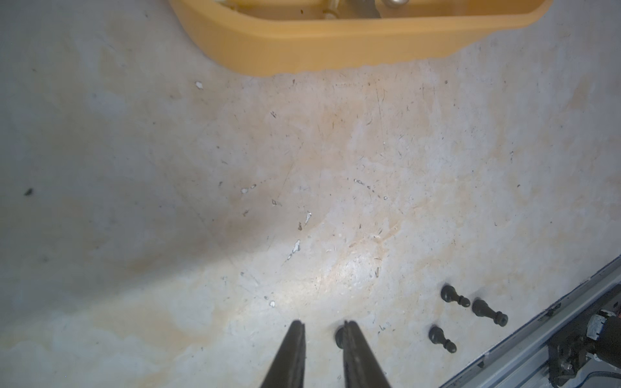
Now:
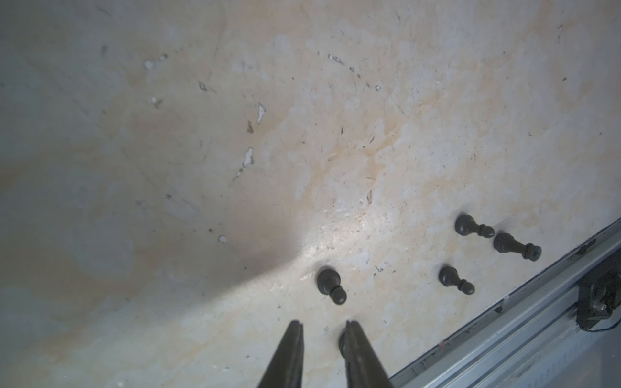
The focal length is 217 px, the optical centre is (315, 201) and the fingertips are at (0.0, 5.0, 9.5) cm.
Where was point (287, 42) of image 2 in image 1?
[328, 173]
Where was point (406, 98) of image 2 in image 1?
[404, 203]
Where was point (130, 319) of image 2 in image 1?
[201, 364]
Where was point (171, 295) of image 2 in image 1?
[232, 345]
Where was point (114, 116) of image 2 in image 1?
[218, 222]
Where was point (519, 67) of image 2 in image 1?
[484, 179]
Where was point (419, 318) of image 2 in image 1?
[412, 370]
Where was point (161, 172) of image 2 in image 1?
[240, 257]
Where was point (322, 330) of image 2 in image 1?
[336, 378]
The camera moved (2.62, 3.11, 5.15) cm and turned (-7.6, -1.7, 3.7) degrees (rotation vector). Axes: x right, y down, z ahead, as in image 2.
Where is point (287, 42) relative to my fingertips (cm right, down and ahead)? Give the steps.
Same point in image 1: (328, 173)
Lens distortion: small
Corrected for the turn = (328, 173) rotated by (7.6, 1.7, -3.7) degrees = (332, 142)
Shift in y = 142 - 42 = 100 px
Pixels from centre = 142 - 201 = -59 px
Depth = (focal length * move down - pixels from centre * move ahead) / shift = (217 * 3.11 - (-59) * 5.15) / 100 = (674.87 - (-303.85)) / 100 = 978.72 / 100 = 9.8 cm
Right of the camera ~ -1.3 cm
Down from the camera ~ -6.7 cm
Offset = (right, down, depth) - fingertips = (-1.3, -6.7, 9.8) - (0.0, 5.0, 9.5) = (-1.3, -11.7, 0.3) cm
Would closing now pinch that exact spot? no
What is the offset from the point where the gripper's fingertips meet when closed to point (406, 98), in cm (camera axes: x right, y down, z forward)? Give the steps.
Same point in image 1: (404, 203)
Lens distortion: small, but non-square pixels can throw off triangulation
Estimated depth ~ 13.3 cm
Right of the camera ~ 5.5 cm
Down from the camera ~ -5.9 cm
Offset = (right, down, depth) - fingertips = (5.5, -5.9, 13.3) - (0.0, 5.0, 9.5) = (5.5, -10.9, 3.8) cm
Would closing now pinch that exact spot? no
